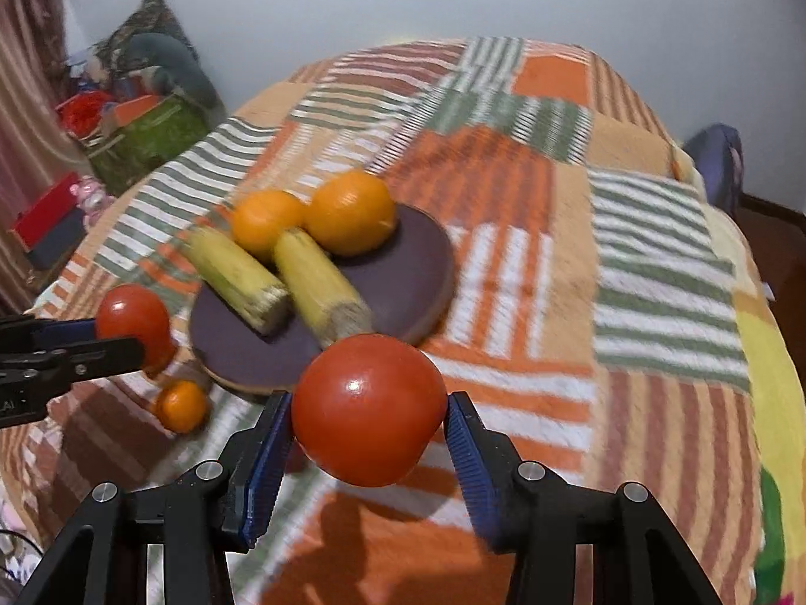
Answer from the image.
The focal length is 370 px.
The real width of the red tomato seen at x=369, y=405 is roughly 43 mm.
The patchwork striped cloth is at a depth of 188 mm.
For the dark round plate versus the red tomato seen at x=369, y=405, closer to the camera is the red tomato.
